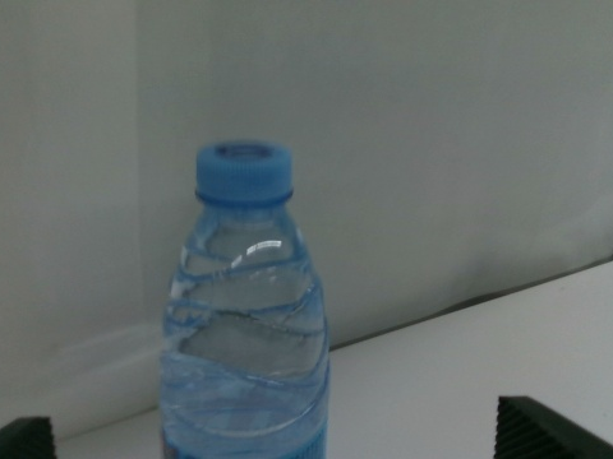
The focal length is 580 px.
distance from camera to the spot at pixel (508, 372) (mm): 363
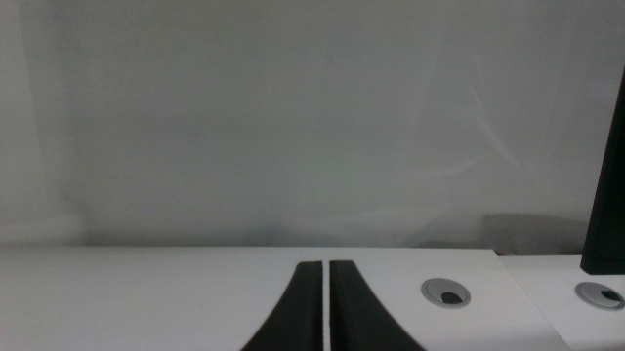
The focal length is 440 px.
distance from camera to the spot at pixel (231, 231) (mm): 623
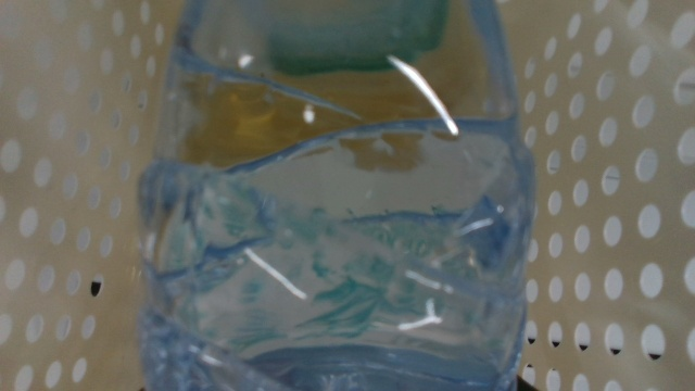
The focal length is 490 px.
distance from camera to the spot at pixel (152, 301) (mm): 223
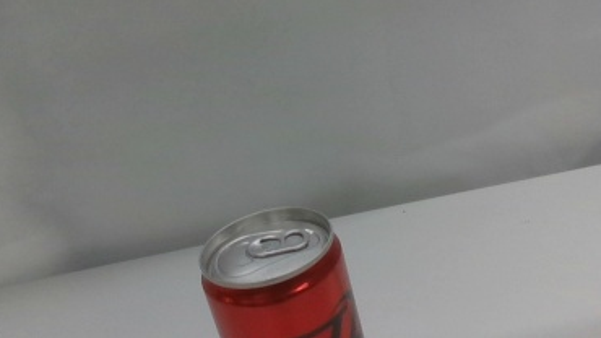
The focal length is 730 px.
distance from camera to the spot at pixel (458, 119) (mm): 610
